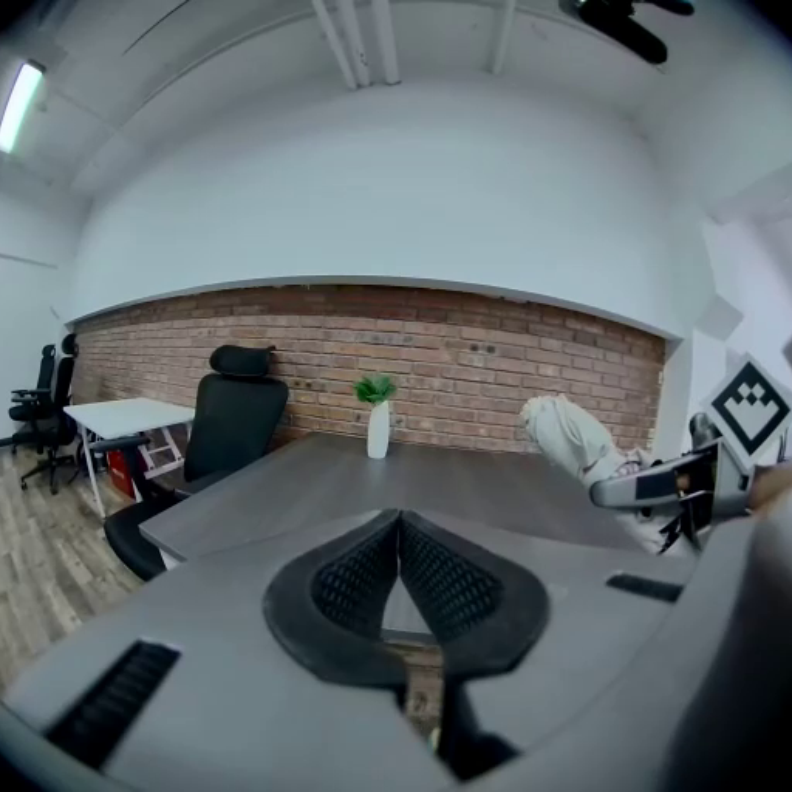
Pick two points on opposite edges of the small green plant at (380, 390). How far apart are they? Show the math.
Actual size ≈ 13.6 cm
Endpoints: (355, 390), (395, 390)
Size in pixels = 395 - 355 = 40 px
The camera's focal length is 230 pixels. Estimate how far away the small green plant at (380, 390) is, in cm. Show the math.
Depth = focal length · actual size / size in pixels = 230 · 13.6 / 40 = 78.2 cm
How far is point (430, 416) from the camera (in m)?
1.01
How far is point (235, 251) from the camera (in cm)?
88.8
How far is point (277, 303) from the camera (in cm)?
102.9
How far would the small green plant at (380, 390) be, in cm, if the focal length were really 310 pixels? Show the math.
Depth = focal length · actual size / size in pixels = 310 · 13.6 / 40 = 105.4 cm
